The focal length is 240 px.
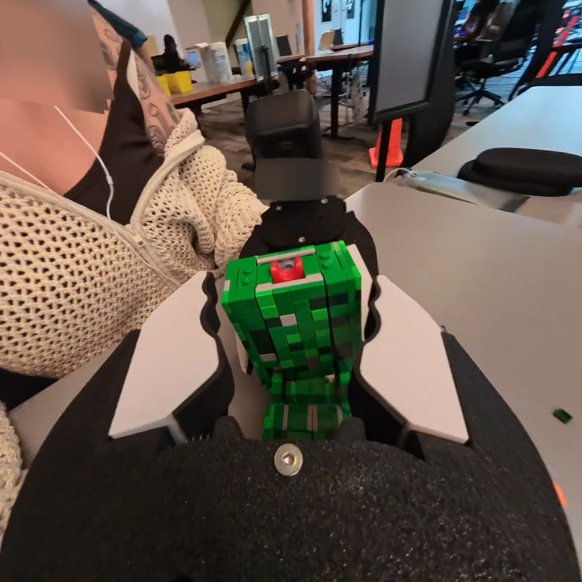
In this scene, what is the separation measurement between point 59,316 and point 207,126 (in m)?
5.01

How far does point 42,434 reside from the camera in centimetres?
22.1

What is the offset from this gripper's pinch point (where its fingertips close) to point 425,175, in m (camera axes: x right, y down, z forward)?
(0.287, -0.238, 0.378)

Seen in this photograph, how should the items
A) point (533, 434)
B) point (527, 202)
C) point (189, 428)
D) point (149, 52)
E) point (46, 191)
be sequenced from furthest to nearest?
point (149, 52), point (527, 202), point (46, 191), point (533, 434), point (189, 428)

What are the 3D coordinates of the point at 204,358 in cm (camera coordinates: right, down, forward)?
(-2.7, 2.1, 7.5)

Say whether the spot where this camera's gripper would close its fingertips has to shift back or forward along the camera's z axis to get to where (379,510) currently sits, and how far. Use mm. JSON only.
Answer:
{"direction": "back", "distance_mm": 100}

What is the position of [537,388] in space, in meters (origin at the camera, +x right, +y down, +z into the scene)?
(0.205, 0.081, 0.203)

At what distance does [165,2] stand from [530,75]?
5669mm

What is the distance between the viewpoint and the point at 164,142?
1.033ft

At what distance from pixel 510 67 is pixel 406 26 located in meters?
4.03

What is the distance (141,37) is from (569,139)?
4.438ft

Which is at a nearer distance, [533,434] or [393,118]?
[533,434]

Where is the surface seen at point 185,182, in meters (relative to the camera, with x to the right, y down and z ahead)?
(-0.141, -0.145, 0.326)

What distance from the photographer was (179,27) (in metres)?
4.56

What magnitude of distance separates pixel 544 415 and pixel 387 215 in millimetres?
320

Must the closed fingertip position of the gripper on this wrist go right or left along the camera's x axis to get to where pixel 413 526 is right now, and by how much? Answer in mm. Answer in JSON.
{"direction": "right", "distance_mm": 20}

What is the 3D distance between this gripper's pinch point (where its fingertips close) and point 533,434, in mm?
218

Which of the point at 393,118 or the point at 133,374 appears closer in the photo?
the point at 133,374

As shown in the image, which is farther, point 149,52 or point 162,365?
point 149,52

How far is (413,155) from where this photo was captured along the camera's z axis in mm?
952

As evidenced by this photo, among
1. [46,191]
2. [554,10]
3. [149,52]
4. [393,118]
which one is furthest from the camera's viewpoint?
[149,52]

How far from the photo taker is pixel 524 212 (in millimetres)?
412

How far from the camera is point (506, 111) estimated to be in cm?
84.0

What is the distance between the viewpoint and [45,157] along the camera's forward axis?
226 mm

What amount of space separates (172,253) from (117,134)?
138 millimetres

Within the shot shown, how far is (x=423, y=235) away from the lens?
1.192 feet

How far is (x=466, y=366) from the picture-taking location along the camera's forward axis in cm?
7.4
